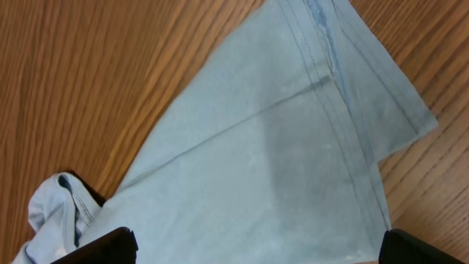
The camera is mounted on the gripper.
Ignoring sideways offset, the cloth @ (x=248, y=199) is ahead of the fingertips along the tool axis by 13.1 centimetres.
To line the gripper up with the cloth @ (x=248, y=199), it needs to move 1.0 centimetres left.
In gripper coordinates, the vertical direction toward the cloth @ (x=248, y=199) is down.
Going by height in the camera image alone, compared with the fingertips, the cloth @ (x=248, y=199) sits higher.
